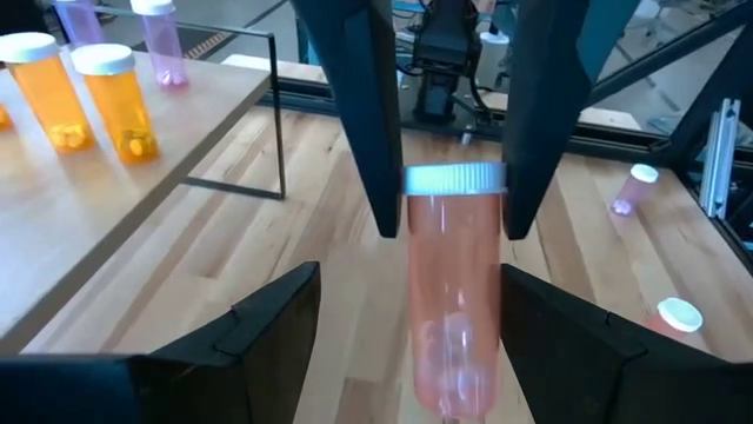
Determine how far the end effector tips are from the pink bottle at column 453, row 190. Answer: 0.034 meters
